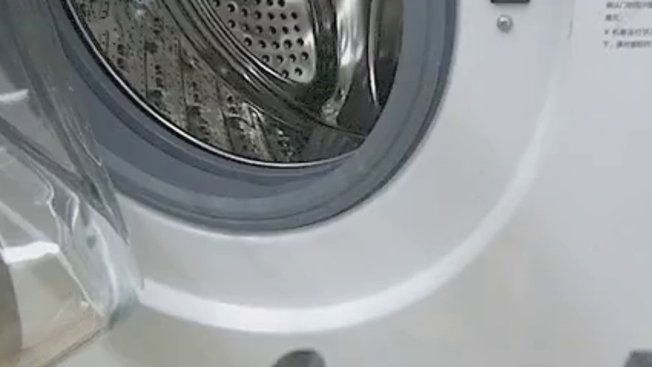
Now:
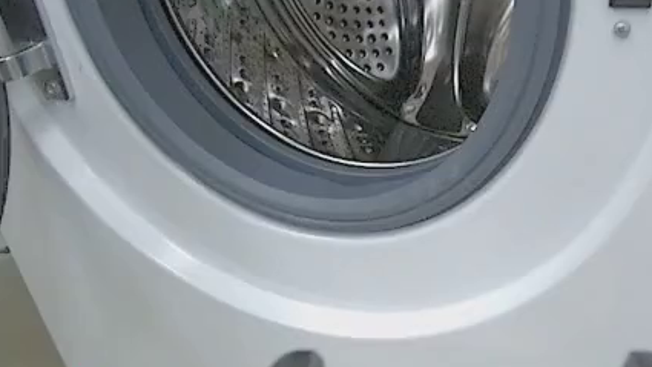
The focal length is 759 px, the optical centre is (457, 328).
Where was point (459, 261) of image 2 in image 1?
[373, 252]
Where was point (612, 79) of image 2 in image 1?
[501, 71]
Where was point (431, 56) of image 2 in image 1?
[348, 59]
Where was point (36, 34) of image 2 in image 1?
out of view
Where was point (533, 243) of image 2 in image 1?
[441, 230]
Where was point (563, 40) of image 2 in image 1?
[452, 36]
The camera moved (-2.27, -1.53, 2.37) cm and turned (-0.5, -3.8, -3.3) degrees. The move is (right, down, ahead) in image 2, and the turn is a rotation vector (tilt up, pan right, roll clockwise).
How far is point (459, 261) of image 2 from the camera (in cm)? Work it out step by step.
Same point in image 1: (373, 252)
Lens distortion: small
With the camera's turn undone = (373, 252) rotated by (0.5, 3.8, 3.3) degrees = (428, 242)
Parallax in x = 428 - 459 = -31 px
Pixels from centre = 428 - 457 = -29 px
Depth = (focal length · move right - pixels from centre · move ahead) / parallax = (759 · (-2.27) - (-29) · 2.37) / (-31) = (-1722.93 - (-68.73)) / (-31) = -1654.2 / (-31) = 53.4 cm
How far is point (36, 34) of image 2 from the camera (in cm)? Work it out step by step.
Same point in image 1: out of view, so can't triangulate
Depth by eye ≈ 52.4 cm
